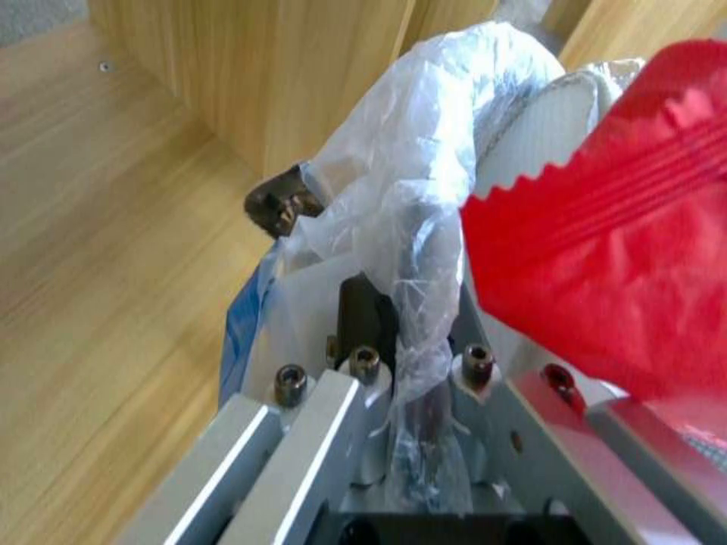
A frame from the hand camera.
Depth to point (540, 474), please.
Around 7.7 cm.
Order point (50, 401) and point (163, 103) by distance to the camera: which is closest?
Pretty sure it's point (50, 401).
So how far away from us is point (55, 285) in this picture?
Roughly 33.0 cm.
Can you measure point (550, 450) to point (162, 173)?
About 44.5 cm, straight-line.
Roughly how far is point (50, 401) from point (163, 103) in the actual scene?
Roughly 28.8 cm.
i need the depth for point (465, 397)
Estimated at 9.6 cm.
